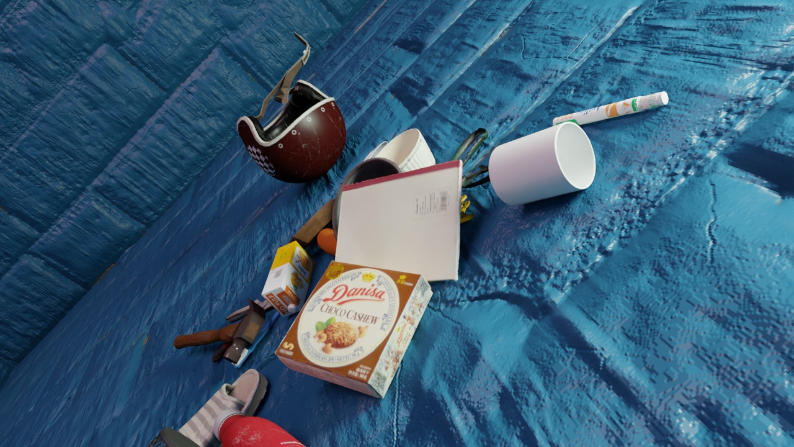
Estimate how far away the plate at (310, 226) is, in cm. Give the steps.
Opposite edges: (333, 199), (293, 241)
True span across the line of sight ≈ 10.5 cm
Span in the image = √((333 − 293)² + (241 − 199)²) = 58 px
Focal length ≈ 570 px
Depth = focal length × true span ÷ span in the image = 570 × 10.5 ÷ 58 = 103.2 cm
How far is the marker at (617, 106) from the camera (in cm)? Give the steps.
Opposite edges: (552, 124), (668, 97)
True span across the line of sight ≈ 14.0 cm
Span in the image = √((668 − 552)² + (124 − 97)²) = 119 px
Depth = focal length × true span ÷ span in the image = 570 × 14.0 ÷ 119 = 67.1 cm
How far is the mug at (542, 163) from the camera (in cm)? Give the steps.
Opposite edges: (490, 182), (593, 149)
True span across the line of sight ≈ 12.3 cm
Span in the image = √((593 − 490)² + (182 − 149)²) = 108 px
Depth = focal length × true span ÷ span in the image = 570 × 12.3 ÷ 108 = 64.9 cm
